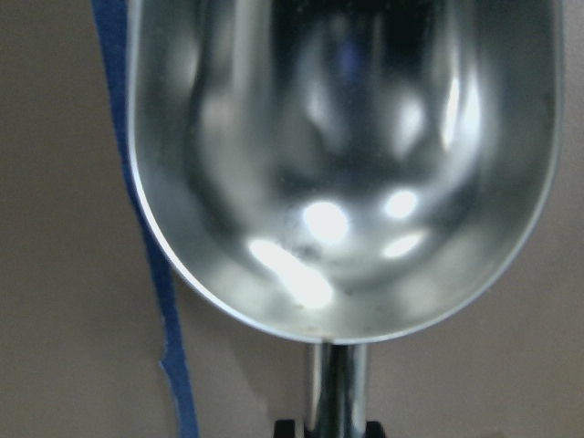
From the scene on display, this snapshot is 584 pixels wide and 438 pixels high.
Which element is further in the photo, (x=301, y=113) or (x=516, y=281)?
(x=516, y=281)

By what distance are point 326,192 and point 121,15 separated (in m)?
0.077

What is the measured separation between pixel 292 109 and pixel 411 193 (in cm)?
4.3

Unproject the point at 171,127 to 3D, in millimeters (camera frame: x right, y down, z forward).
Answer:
(-33, -24, 114)

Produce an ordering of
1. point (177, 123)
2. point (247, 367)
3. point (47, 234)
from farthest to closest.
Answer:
point (247, 367), point (47, 234), point (177, 123)

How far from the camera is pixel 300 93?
0.402ft

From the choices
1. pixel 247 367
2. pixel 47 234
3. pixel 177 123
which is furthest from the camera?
pixel 247 367

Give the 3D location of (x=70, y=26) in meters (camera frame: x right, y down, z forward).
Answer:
(-0.063, -0.054, 0.119)

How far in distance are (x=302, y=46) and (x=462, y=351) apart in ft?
0.435

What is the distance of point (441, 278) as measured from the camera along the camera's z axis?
118 millimetres

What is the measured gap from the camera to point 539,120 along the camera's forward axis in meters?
0.121

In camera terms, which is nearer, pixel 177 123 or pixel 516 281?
pixel 177 123

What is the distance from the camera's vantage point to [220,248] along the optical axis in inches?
4.59

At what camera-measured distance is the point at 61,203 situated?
0.440 ft

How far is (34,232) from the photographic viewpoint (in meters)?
0.136

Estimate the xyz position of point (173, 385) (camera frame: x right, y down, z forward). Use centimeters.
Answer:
(-4.5, 6.4, 16.0)

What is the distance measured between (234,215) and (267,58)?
0.150 feet

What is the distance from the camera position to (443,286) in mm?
116

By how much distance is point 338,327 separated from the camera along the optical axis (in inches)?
4.28

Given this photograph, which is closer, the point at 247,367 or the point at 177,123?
the point at 177,123

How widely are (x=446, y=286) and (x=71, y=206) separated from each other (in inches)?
4.60

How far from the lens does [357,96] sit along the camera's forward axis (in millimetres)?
123

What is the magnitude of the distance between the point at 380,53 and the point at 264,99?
0.036m
